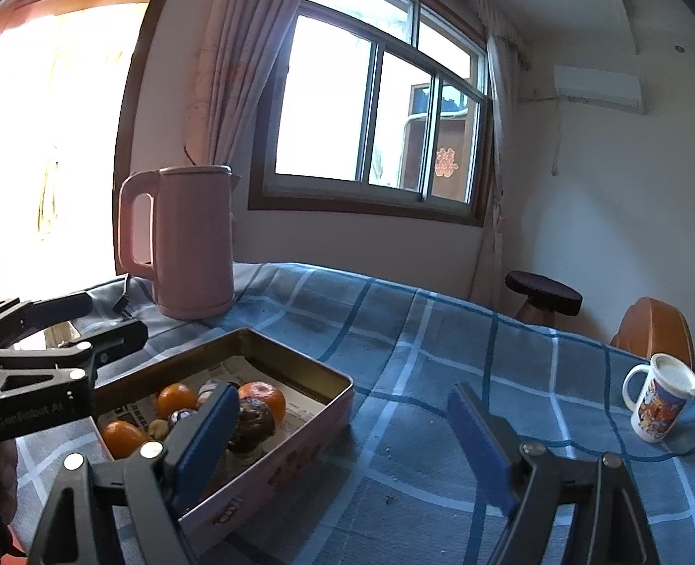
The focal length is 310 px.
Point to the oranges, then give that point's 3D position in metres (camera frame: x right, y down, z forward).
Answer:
(176, 399), at (-0.142, 0.095, 0.210)

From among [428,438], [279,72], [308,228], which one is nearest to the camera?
[428,438]

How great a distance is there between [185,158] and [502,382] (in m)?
1.155

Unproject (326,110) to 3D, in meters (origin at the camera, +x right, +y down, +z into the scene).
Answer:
(-0.098, -0.850, 1.325)

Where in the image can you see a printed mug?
(660, 399)

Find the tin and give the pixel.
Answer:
(276, 466)

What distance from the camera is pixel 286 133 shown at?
1240mm

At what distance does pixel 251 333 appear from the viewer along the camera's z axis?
12.49 inches

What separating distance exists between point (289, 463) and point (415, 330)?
28.0cm

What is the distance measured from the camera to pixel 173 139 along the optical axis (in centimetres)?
88.6

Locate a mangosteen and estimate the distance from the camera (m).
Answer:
(253, 424), 0.183 m

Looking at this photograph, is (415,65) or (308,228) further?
(415,65)

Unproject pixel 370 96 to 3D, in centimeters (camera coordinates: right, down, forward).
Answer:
(12.7, -99.7, 140.4)

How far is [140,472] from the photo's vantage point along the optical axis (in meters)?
0.054

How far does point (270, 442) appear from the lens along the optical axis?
0.222 m

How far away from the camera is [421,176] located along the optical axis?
1860mm

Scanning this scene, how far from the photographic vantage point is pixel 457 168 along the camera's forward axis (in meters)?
2.127

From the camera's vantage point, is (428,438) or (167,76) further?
(167,76)

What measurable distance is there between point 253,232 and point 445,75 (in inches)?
64.62

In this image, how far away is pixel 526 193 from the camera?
2.199 metres

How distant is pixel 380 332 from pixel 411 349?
5.3cm
